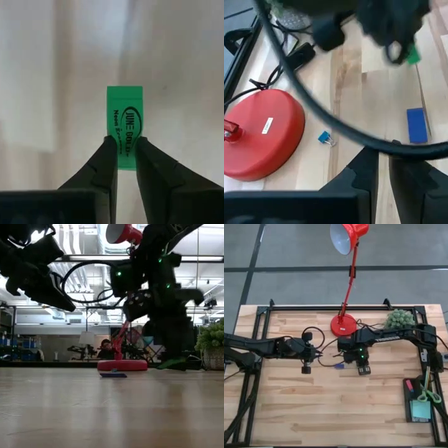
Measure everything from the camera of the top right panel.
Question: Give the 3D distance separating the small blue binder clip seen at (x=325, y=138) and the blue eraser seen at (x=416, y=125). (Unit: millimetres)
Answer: 122

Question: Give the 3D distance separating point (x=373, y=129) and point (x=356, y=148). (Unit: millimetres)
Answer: 33

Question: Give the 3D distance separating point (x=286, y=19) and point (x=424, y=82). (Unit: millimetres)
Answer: 314

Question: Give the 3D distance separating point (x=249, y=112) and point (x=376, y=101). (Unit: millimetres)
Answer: 200

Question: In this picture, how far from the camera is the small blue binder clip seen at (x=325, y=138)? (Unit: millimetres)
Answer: 280

